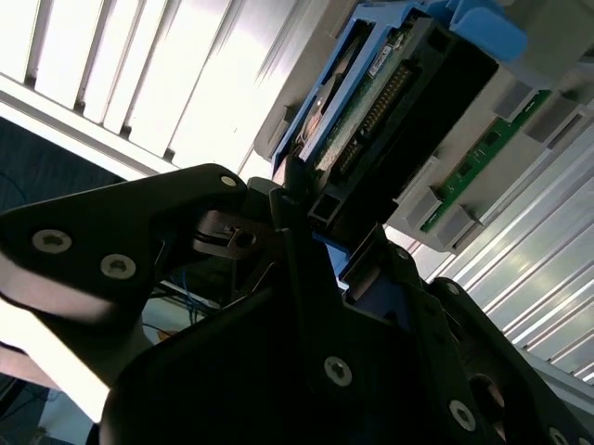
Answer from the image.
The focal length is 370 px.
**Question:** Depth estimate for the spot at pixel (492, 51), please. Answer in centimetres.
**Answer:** 9.9 cm.

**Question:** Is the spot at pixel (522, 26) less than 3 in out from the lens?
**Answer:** No.

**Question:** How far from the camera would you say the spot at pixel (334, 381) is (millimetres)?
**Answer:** 64 mm.

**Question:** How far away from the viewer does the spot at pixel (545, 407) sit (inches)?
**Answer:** 3.4 in.

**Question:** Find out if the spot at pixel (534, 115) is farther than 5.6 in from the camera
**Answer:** Yes.

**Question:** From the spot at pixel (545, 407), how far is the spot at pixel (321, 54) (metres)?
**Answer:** 0.252 m.

